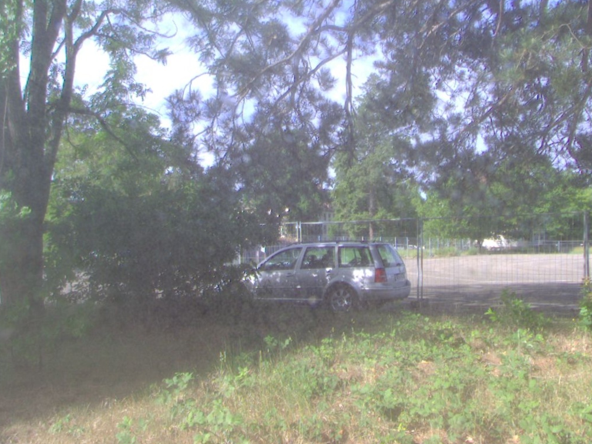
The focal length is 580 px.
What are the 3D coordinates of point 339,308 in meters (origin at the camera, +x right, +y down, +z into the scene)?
(0.83, 1.62, 11.16)

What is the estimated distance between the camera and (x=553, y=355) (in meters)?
5.94

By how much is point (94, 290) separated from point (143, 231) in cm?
112

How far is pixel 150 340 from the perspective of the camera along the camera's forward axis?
327 inches

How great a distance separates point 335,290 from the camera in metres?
11.4

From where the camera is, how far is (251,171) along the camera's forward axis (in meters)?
10.1

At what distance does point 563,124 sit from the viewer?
1090cm

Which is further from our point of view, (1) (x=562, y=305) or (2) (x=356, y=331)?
(1) (x=562, y=305)

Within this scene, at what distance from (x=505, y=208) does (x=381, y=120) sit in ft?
10.4

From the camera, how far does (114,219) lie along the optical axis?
784 cm

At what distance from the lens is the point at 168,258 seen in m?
8.21

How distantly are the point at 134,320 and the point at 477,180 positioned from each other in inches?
284

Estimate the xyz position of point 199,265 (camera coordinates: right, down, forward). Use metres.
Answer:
(-1.52, 0.66, 9.07)

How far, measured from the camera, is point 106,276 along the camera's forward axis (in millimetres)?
8597

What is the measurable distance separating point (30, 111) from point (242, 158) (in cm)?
286

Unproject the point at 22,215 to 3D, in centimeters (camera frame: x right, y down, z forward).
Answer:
(-218, -5, 458)

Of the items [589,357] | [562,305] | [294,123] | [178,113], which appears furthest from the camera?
[562,305]

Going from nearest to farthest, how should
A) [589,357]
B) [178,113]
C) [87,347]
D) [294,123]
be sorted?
[589,357], [87,347], [178,113], [294,123]

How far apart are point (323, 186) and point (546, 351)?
534cm

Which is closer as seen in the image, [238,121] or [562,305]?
[238,121]

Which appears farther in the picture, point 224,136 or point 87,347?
point 224,136

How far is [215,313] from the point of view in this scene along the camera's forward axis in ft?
31.1

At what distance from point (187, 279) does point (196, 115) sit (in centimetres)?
314
